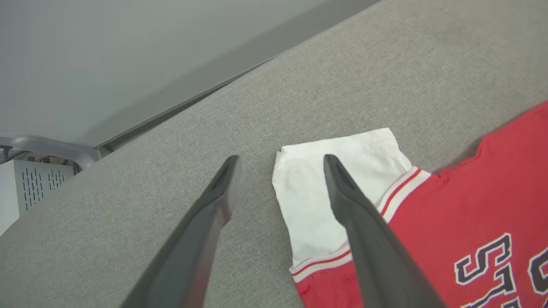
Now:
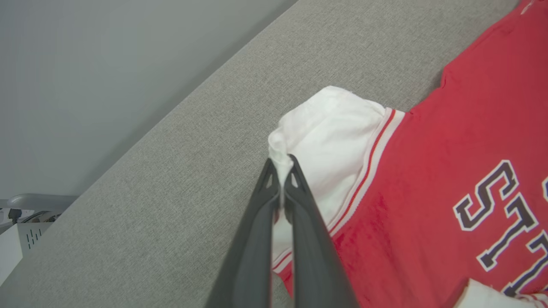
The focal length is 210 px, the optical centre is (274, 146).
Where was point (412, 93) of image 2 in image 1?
[448, 153]
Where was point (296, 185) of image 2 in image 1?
moved
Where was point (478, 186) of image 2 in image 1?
[479, 250]
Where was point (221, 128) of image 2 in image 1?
[263, 138]
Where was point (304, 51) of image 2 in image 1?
[359, 79]
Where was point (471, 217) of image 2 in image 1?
[466, 274]
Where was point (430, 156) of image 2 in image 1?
[448, 215]
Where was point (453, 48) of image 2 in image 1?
[495, 119]
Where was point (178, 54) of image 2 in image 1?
[217, 30]
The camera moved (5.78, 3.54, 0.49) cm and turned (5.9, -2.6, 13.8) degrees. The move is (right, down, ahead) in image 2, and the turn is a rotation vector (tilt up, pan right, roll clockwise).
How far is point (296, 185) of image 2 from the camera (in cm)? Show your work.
Match in image 1: it moved, so can't triangulate
Estimated depth ≈ 8.9 cm
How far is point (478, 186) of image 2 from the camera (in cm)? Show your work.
Match in image 1: (479, 250)
Lens distortion: too large to triangulate
Estimated depth ≈ 16.9 cm
